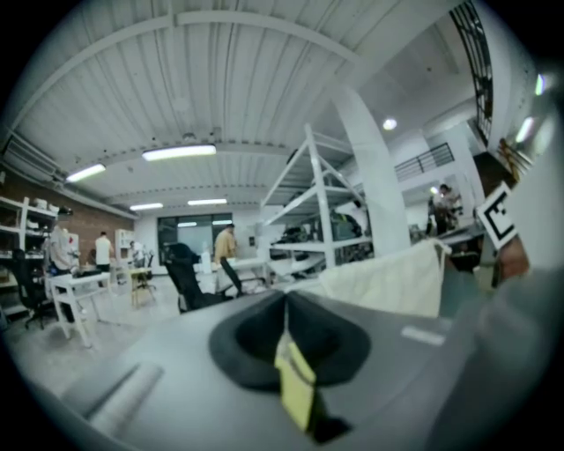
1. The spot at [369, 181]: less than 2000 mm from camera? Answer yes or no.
yes
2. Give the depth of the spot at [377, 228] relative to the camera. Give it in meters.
0.904 m
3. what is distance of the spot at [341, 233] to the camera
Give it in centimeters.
104.8 cm
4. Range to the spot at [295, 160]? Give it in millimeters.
1200 mm
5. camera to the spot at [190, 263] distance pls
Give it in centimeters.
100.6 cm
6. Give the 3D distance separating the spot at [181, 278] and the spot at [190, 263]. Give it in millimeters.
271 mm
